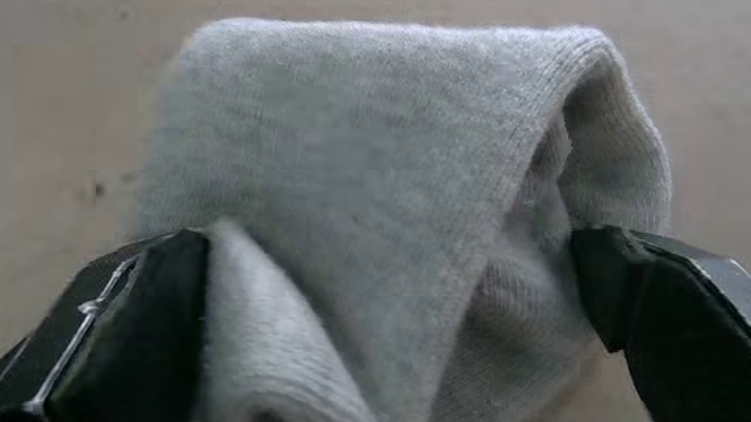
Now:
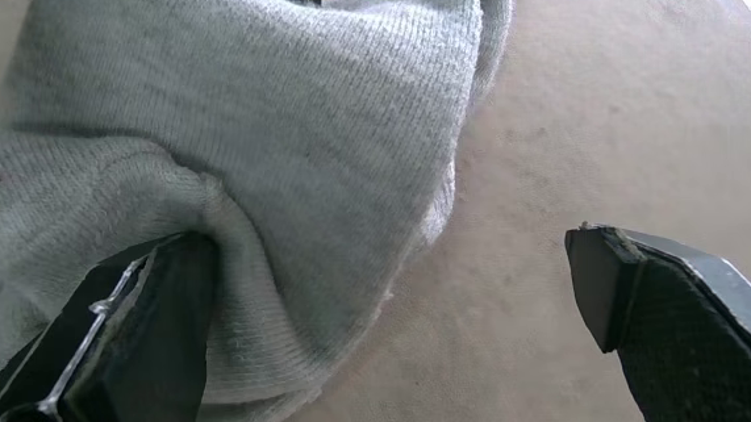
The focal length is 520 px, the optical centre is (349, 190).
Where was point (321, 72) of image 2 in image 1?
moved
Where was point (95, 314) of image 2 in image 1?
on the gripper
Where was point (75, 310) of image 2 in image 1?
on the gripper
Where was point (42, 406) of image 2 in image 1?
on the gripper
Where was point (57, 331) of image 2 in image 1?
on the gripper
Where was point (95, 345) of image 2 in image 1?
on the gripper
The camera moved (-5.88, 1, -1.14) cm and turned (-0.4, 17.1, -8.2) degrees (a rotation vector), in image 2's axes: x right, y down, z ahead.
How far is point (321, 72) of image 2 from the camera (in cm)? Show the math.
In image 1: it moved, so can't triangulate
Depth by eye ≈ 8.7 cm
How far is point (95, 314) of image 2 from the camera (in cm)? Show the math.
In image 1: it moves with the camera, so can't triangulate
Depth by eye ≈ 6.6 cm
